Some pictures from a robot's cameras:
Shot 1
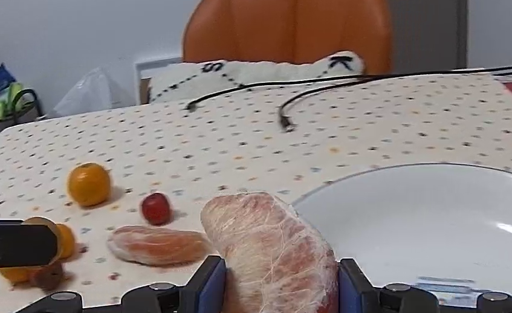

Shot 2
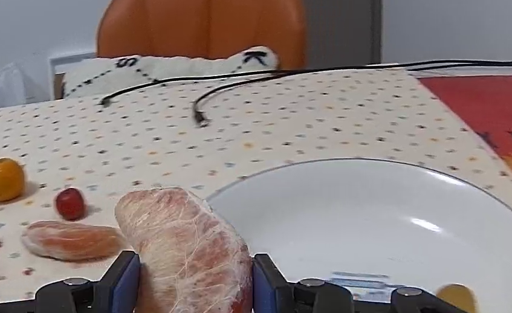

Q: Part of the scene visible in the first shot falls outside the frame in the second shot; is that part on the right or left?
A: left
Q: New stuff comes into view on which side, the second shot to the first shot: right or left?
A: left
